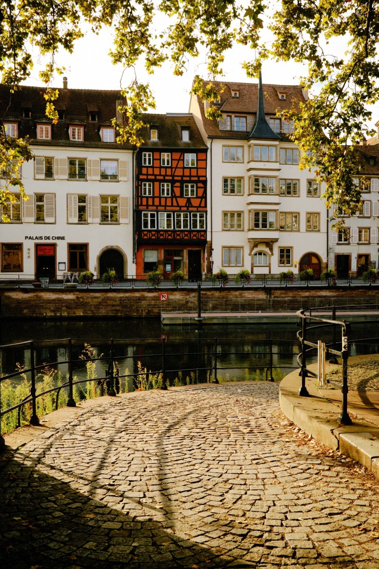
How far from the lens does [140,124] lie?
9258 mm

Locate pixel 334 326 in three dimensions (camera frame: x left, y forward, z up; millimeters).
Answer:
(-2360, 7797, -684)

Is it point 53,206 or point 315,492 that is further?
point 53,206

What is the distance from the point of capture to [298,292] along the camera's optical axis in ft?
120

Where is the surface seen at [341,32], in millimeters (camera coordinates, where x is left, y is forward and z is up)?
(-2943, 9273, 4884)

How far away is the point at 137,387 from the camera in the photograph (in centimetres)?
1406

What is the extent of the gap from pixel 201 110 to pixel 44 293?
2241 cm

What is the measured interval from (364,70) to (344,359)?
21.5 ft

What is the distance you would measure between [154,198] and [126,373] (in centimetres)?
2743

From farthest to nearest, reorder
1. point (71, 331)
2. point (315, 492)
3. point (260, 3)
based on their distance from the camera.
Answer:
point (71, 331) > point (260, 3) > point (315, 492)

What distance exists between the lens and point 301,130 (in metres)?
9.89

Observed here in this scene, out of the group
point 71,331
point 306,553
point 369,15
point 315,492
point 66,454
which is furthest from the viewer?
point 71,331

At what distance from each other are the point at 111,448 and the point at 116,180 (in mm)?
38391

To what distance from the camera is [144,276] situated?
4131 centimetres

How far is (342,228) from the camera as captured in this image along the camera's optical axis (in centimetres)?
1109

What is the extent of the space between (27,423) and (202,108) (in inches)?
1634

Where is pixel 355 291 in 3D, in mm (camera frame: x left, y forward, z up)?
(-12983, 37438, -572)

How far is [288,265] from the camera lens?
44188 millimetres

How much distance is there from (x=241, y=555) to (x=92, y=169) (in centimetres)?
4076

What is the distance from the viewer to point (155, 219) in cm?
4172

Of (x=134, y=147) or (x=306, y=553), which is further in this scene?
(x=134, y=147)

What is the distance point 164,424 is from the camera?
253 inches

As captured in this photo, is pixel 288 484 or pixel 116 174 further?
pixel 116 174
